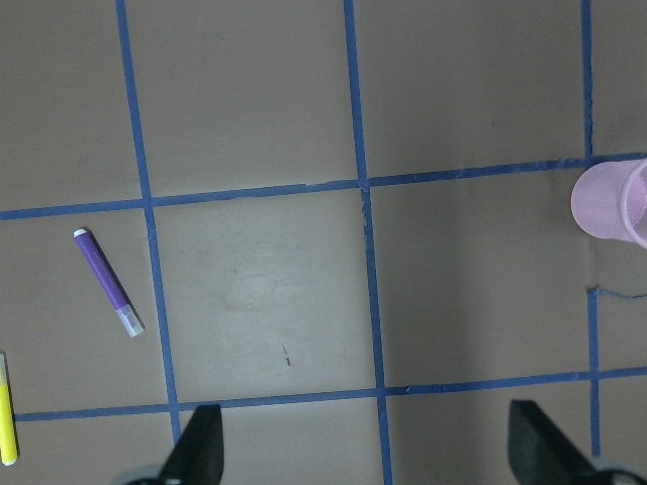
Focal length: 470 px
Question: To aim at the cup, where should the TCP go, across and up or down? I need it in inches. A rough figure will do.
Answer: right by 10 inches, up by 3 inches

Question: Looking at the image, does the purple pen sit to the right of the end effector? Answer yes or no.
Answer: no

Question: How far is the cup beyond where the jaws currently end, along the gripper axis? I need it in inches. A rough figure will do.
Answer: 11 inches

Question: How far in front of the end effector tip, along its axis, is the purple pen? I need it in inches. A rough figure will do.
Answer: 14 inches

